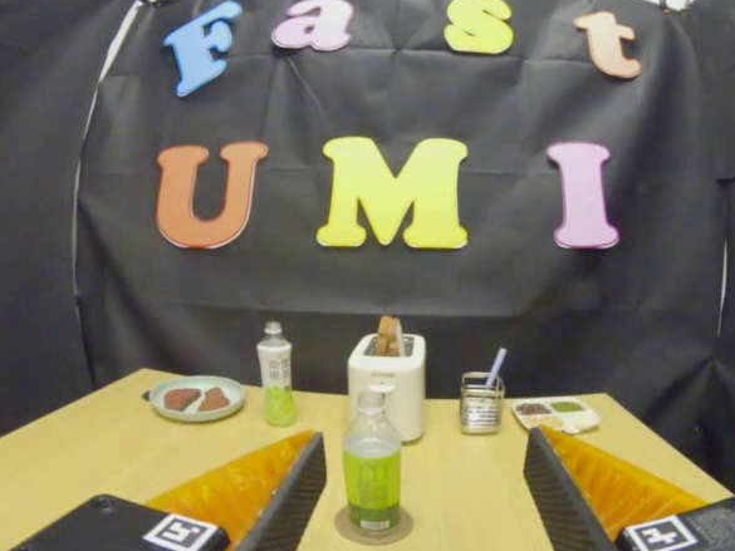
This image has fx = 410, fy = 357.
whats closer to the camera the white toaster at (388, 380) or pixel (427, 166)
The white toaster at (388, 380) is closer to the camera.
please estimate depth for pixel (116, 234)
It's roughly 102.2cm from the lens.
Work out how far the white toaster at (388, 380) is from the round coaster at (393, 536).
Roughly 30.4cm.
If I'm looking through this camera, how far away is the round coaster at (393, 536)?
It's roughly 38.4cm from the lens.
